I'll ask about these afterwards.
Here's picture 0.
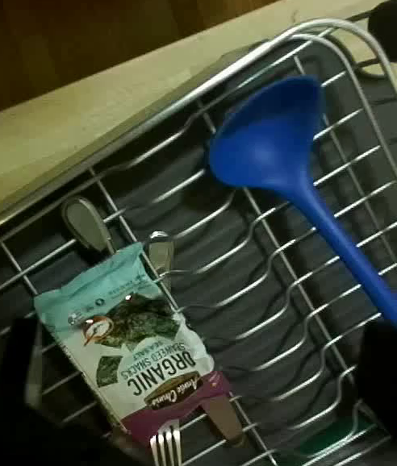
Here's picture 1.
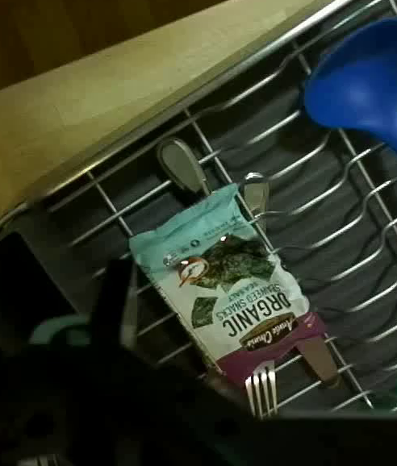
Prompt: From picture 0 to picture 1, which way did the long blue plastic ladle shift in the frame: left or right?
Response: Right.

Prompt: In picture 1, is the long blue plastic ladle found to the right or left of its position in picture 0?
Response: Right.

